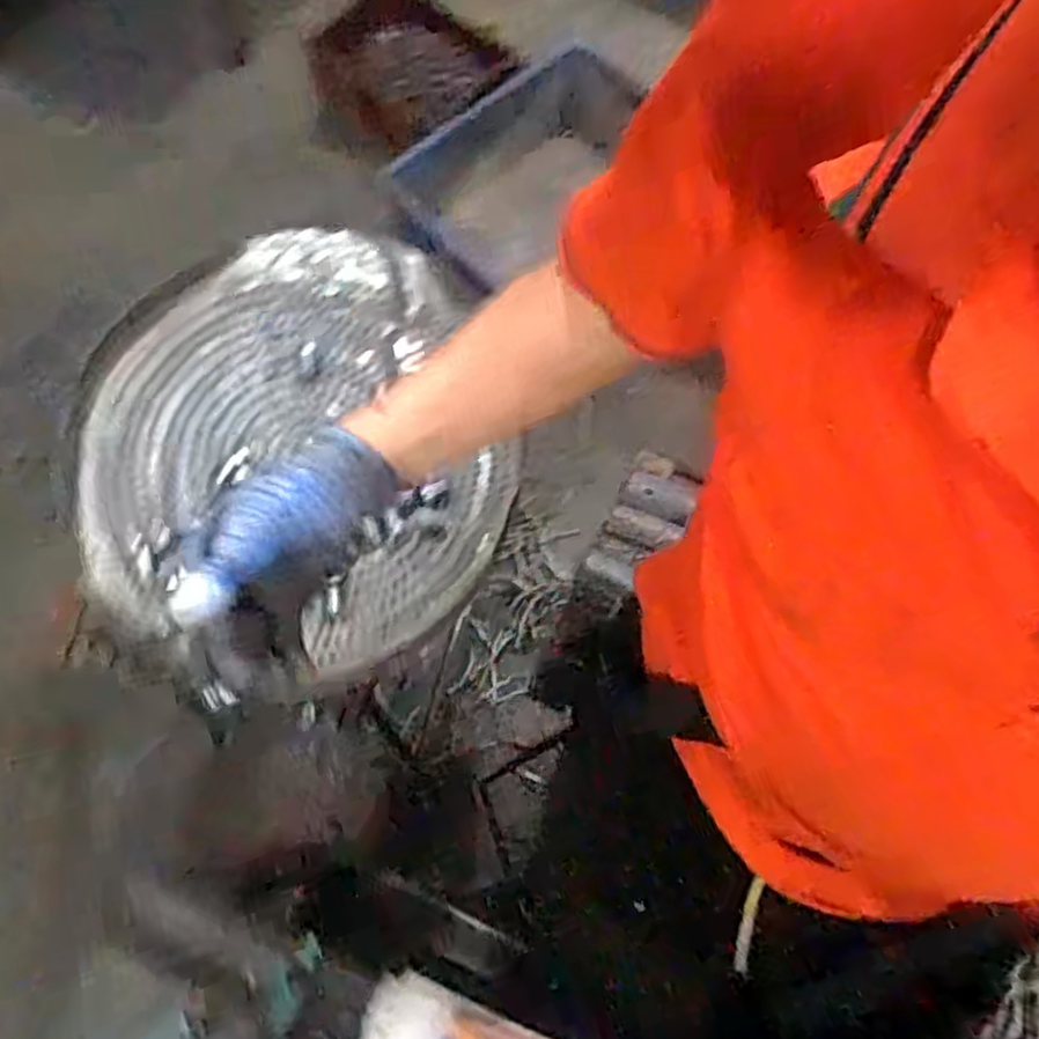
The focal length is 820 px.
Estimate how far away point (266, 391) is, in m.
0.672
